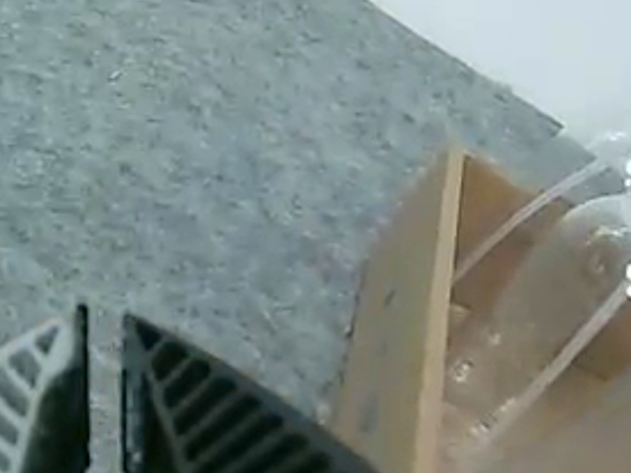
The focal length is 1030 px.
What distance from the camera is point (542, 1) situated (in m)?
0.480

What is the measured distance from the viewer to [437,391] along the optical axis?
230mm

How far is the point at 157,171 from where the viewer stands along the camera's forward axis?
0.284 metres

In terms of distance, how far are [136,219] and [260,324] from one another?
4.3 cm

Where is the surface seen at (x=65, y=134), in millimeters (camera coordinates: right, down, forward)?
(-68, -28, 278)

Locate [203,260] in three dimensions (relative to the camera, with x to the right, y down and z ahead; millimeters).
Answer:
(-30, 6, 273)

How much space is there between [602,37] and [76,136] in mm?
287

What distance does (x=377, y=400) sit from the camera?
25.1cm

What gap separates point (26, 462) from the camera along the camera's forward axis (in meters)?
0.102

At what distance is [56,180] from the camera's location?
26.7 centimetres

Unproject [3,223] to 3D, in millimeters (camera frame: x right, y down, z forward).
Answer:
(-78, -3, 252)

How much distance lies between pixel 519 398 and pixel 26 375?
20.5cm

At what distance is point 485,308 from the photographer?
31.1 centimetres

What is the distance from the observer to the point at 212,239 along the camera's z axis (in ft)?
0.915

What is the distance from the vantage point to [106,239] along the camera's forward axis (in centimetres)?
26.3

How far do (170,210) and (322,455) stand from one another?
18.1 centimetres
